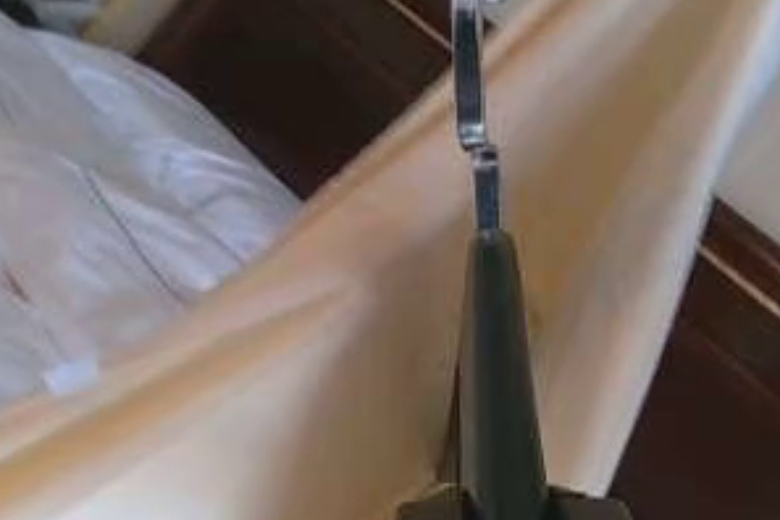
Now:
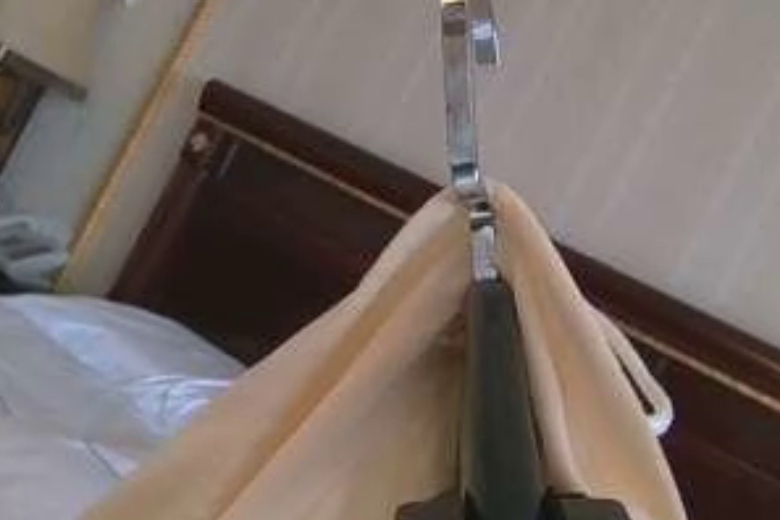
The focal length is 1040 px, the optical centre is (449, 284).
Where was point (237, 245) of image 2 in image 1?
[268, 33]
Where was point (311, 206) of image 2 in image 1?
[349, 8]
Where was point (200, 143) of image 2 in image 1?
out of view
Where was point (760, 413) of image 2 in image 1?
[741, 300]
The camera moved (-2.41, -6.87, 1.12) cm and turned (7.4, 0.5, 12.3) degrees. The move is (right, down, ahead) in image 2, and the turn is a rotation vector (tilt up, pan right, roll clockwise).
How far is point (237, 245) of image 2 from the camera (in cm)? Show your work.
Match in image 1: (268, 33)
Lens distortion: small
Without the rotation = (268, 33) rotated by (-7.4, -0.5, -12.3) degrees = (228, 214)
Shift in y = 214 - 245 = -31 px
Pixels from centre = 214 - 284 = -70 px
Depth = (focal length × move down - pixels from centre × move ahead) / shift = (1040 × (-6.87) - (-70) × 1.12) / (-31) = (-7144.8 - (-78.4)) / (-31) = -7066.4 / (-31) = 227.9 cm
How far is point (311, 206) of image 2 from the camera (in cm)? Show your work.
Match in image 1: (349, 8)
Lens distortion: small
Without the rotation = (349, 8) rotated by (-7.4, -0.5, -12.3) degrees = (301, 174)
Shift in y = 174 - 206 = -32 px
Pixels from centre = 174 - 284 = -110 px
Depth = (focal length × move down - pixels from centre × move ahead) / shift = (1040 × (-6.87) - (-110) × 1.12) / (-32) = (-7144.8 - (-123.2)) / (-32) = -7021.6 / (-32) = 219.4 cm
